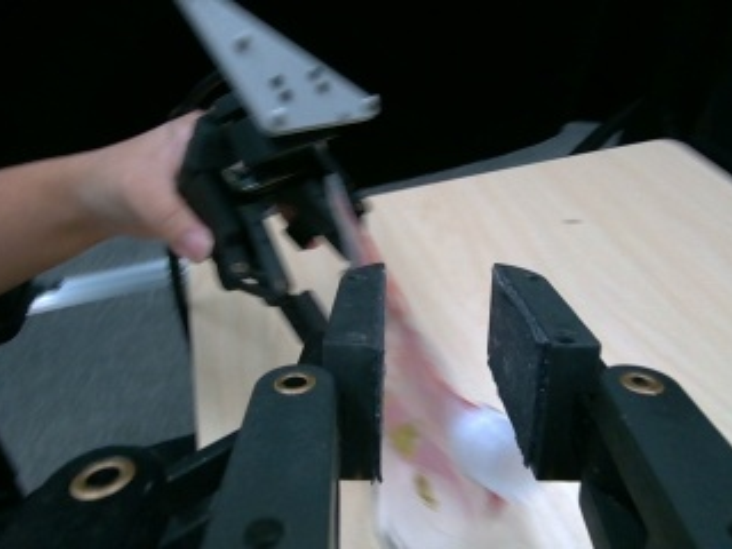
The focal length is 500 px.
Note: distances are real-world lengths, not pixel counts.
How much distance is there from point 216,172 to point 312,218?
0.055m

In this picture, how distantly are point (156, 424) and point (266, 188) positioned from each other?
945 mm

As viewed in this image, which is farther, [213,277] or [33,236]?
[213,277]

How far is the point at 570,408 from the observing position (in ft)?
0.249

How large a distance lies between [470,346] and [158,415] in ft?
2.878

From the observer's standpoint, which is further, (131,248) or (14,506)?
(131,248)

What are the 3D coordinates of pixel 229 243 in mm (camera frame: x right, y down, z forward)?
(-66, -15, 248)

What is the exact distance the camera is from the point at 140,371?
1140 millimetres

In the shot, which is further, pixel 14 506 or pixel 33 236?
pixel 14 506

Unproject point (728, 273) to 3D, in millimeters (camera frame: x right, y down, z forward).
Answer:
(333, -1, 434)

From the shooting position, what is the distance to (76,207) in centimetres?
29.6

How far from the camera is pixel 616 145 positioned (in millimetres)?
1442

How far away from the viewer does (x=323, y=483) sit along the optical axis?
0.177ft

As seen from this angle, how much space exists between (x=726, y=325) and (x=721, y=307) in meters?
0.021

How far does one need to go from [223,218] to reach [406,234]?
270 mm

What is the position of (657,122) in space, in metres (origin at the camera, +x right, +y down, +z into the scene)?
(0.829, -0.433, 1.356)

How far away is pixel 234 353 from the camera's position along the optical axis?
0.401 metres

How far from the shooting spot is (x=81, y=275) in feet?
4.420

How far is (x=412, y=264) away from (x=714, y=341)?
0.258 metres

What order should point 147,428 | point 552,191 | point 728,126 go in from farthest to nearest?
point 728,126, point 147,428, point 552,191

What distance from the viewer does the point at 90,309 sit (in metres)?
1.278

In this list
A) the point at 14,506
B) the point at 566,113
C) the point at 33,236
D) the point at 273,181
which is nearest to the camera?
the point at 273,181

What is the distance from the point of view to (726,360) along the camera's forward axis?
36.8 cm
